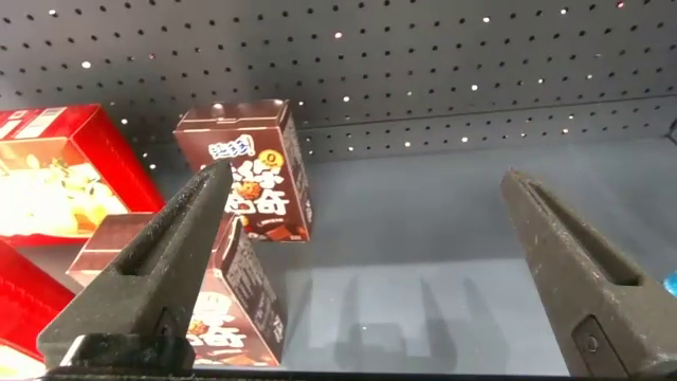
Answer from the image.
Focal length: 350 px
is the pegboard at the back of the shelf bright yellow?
No, it's dark grey.
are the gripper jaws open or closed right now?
The jaws are wide open.
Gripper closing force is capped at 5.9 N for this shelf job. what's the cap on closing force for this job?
5.9 N
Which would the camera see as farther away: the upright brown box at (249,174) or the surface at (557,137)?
The surface at (557,137)
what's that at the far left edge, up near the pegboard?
It's a red box with a food picture on its front.
